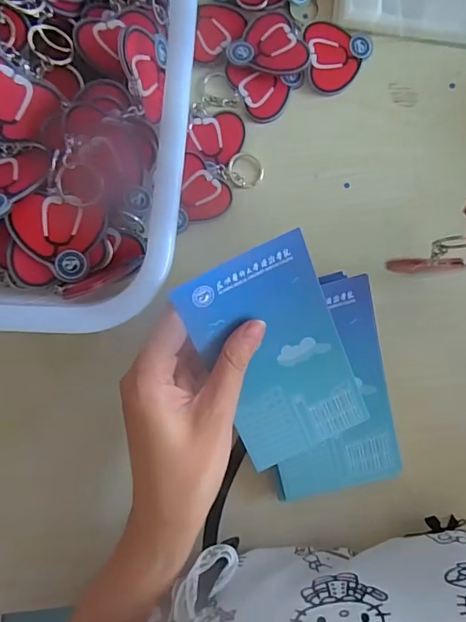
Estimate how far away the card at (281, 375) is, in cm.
26.3
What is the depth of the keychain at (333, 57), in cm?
32.6
